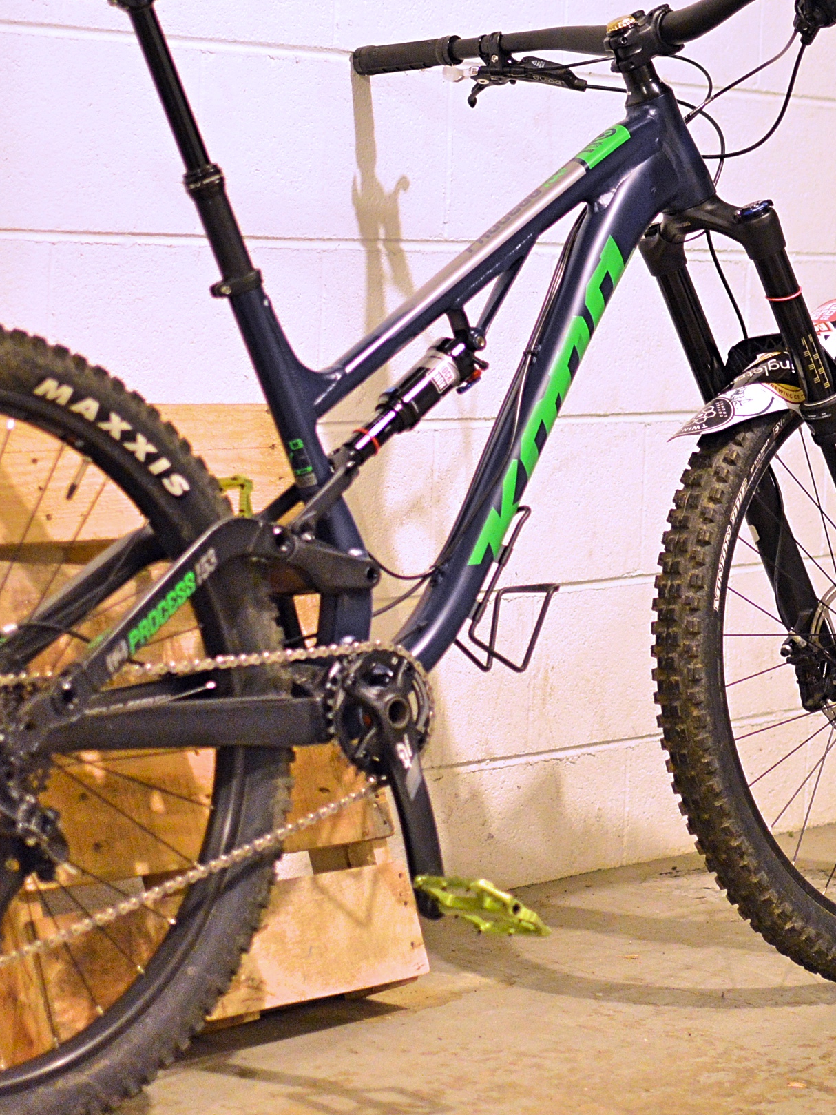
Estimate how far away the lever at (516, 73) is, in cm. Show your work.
Endpoints: (467, 101), (588, 83)
Real span ≈ 13.3 cm
Apparent span = sqrt((588 - 467)^2 + (101 - 83)^2) = 122 px
Focal length ≈ 2980 px
Depth = focal length * real span / apparent span = 2980 * 13.3 / 122 = 324.9 cm
